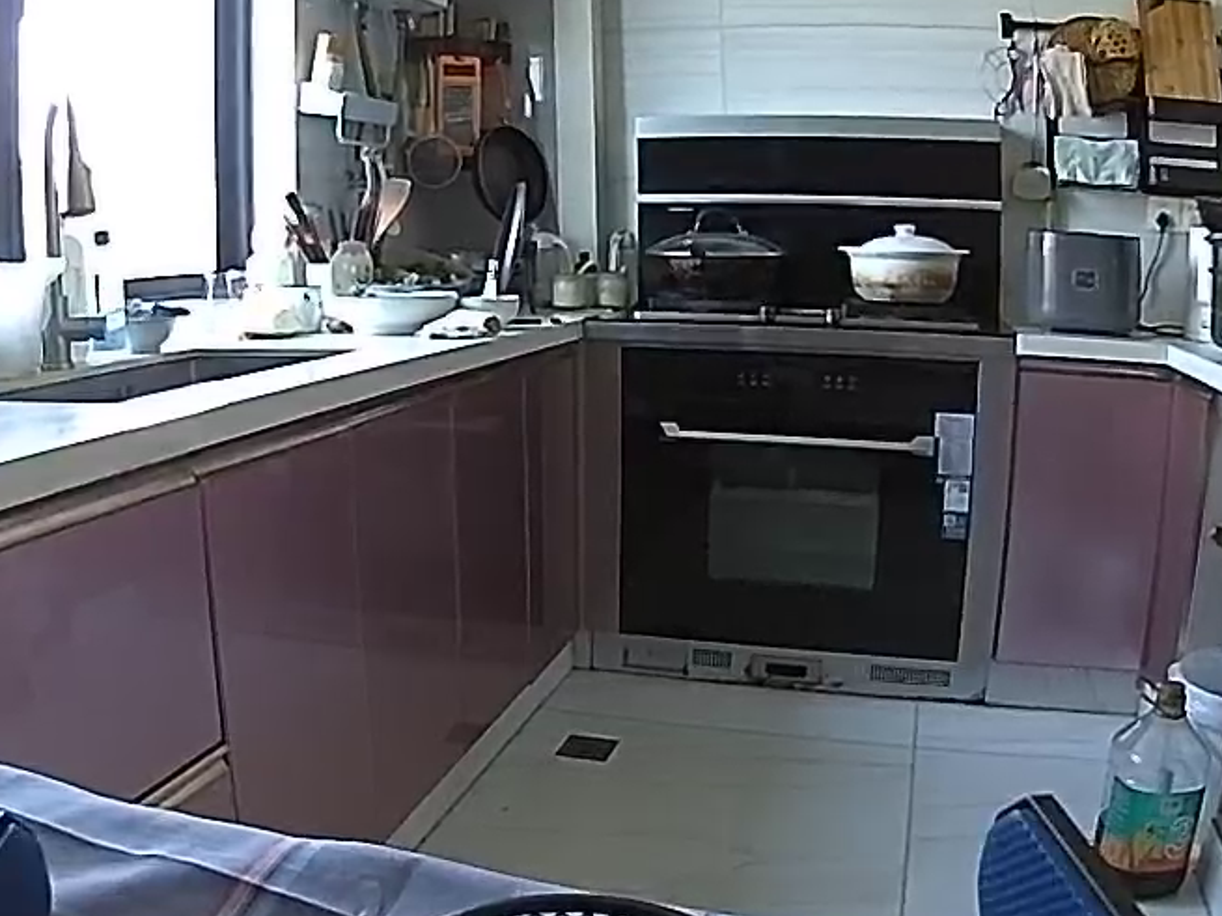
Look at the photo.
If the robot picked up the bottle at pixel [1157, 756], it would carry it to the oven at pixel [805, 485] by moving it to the left in the frame.
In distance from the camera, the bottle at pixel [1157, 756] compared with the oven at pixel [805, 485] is closer.
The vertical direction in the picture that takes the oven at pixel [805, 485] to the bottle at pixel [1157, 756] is down.
